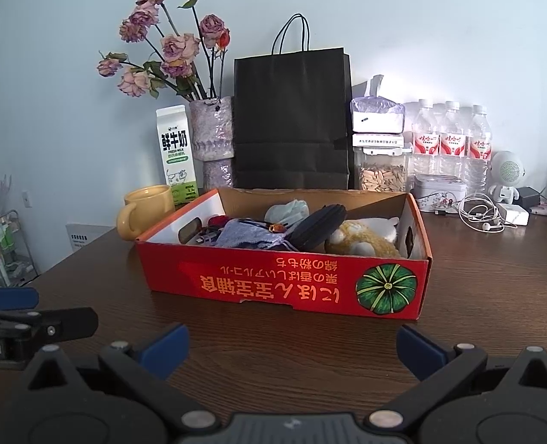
1. What is the true 3D distance from the surface at x=255, y=177 to the surface at x=183, y=156?
17.9 centimetres.
2. What is the true 3D distance from the surface at x=343, y=154 to the surface at x=298, y=328?
42.8 centimetres.
3. What is the true 3D distance from the surface at x=153, y=212 to the surface at x=297, y=1?
59.3 centimetres.
4. does the camera sit more than 50 centimetres from the surface at x=351, y=74
Yes.
5. Camera-wise, the surface at x=153, y=212 or the surface at x=298, y=328, which is closer?
The surface at x=298, y=328.
6. What's the distance to the surface at x=183, y=156 from the camera position?
72.2 centimetres.
7. Let me know the depth of the surface at x=297, y=1.
64.3 centimetres.
8. Out of the surface at x=343, y=154 and the surface at x=255, y=177, which is closer in?
The surface at x=343, y=154.
